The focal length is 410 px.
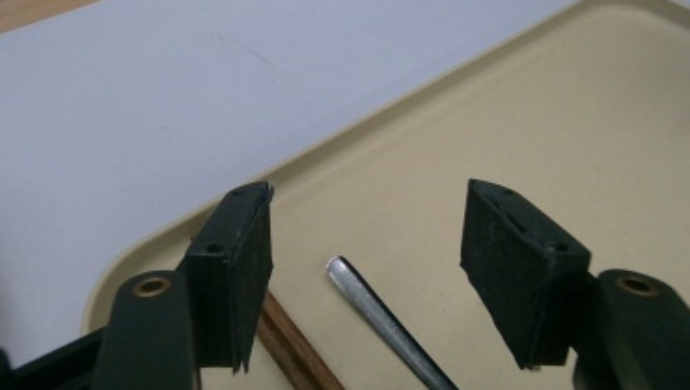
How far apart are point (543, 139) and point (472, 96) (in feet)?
0.146

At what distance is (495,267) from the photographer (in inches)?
3.48

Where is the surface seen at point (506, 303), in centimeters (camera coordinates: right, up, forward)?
(3.3, -2.2, 8.5)

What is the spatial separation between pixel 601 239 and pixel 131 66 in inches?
10.70

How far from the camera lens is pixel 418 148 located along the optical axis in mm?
207

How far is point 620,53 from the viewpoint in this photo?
0.843 ft

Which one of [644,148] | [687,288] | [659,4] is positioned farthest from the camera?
[659,4]

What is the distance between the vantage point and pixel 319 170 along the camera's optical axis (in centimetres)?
19.5

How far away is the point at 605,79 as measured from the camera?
24.2 centimetres

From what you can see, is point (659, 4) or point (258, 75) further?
point (659, 4)

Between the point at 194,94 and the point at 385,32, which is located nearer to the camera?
the point at 194,94

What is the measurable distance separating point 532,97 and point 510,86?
0.045ft

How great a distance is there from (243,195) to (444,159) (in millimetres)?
134

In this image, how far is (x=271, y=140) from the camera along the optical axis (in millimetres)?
211

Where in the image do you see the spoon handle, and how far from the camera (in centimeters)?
(370, 305), 15.8 centimeters

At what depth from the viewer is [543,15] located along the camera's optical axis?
28.4cm

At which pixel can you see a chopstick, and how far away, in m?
(299,357), 0.143 m

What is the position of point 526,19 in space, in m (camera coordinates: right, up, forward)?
(0.124, 0.120, 0.280)

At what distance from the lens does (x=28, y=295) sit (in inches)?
6.26
